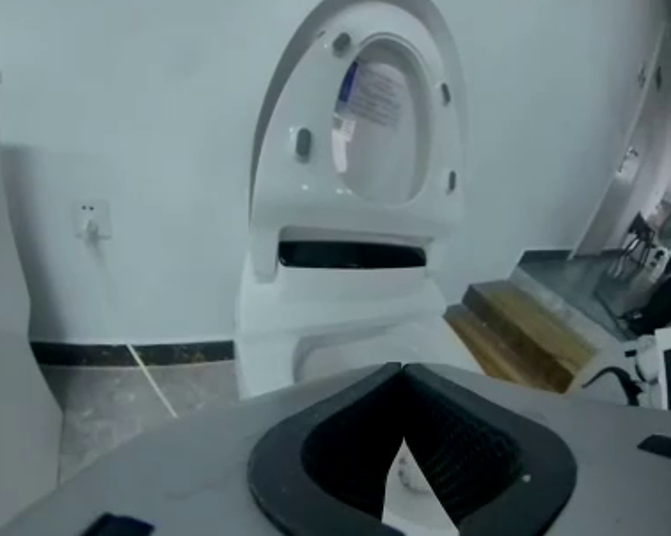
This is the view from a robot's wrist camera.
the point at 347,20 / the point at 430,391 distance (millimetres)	508
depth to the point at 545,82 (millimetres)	616
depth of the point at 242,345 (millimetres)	401
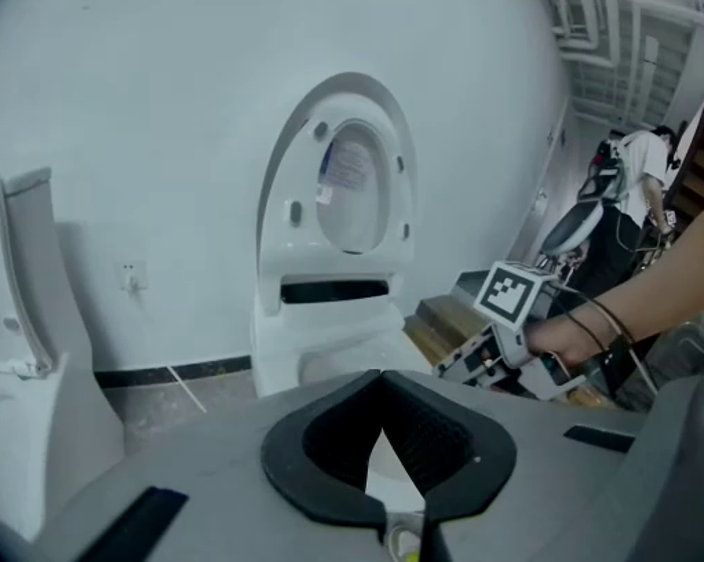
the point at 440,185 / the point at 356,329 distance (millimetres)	710
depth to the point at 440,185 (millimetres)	796
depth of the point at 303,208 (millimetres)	376
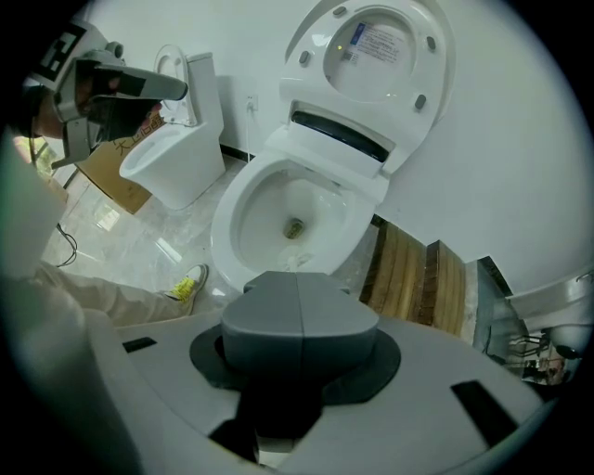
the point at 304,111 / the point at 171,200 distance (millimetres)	837
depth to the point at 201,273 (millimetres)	579
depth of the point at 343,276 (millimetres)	696
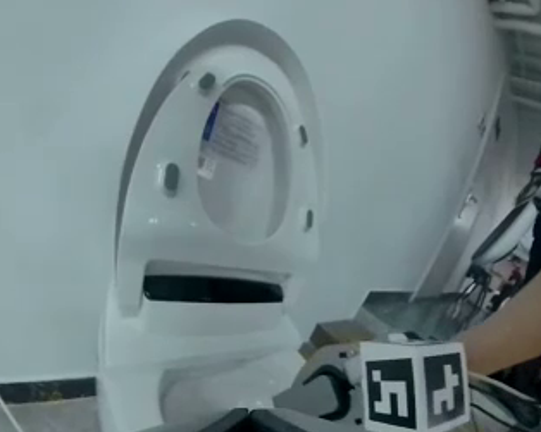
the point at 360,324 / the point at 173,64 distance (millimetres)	1435
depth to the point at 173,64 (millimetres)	373
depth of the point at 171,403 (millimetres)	379
